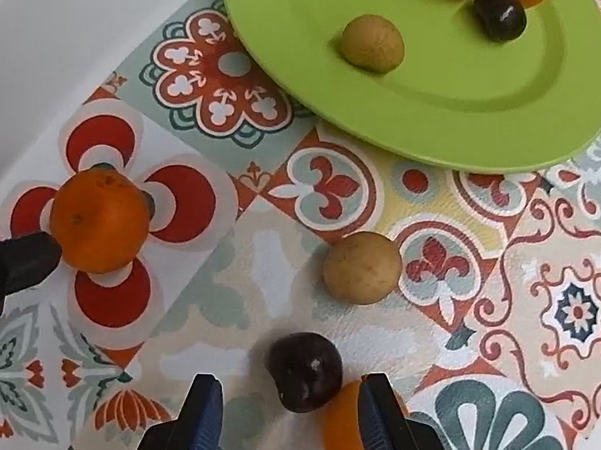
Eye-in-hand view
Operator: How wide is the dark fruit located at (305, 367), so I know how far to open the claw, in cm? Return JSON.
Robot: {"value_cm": 2.5}
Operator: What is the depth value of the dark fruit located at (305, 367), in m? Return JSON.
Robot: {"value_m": 0.152}
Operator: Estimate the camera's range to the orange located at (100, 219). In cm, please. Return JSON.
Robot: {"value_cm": 14.9}
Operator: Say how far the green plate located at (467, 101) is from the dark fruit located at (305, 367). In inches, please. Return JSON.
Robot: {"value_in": 5.6}
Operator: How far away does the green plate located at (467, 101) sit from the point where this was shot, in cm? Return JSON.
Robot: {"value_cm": 18.9}
